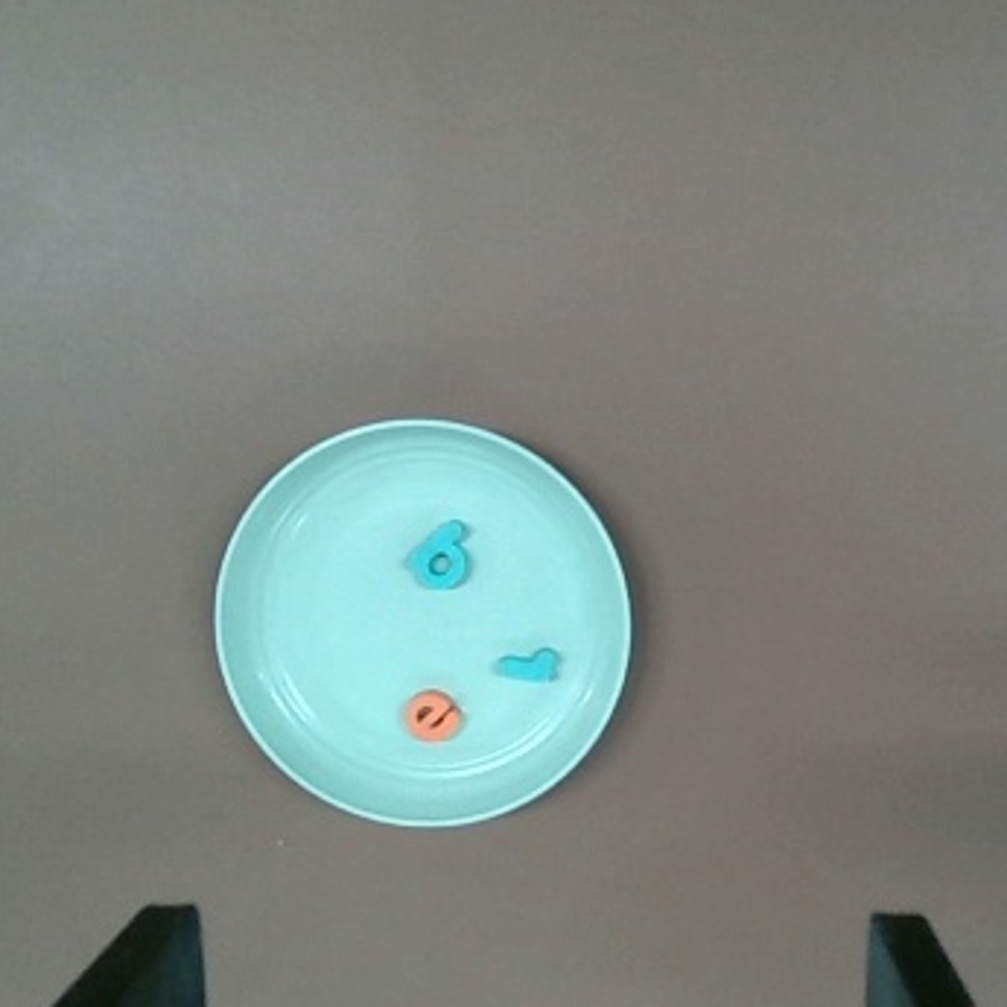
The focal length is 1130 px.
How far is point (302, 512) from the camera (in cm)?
54.3
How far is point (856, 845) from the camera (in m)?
0.573
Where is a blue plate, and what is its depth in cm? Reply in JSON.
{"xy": [363, 608], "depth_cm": 55.6}
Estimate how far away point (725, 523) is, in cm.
55.2
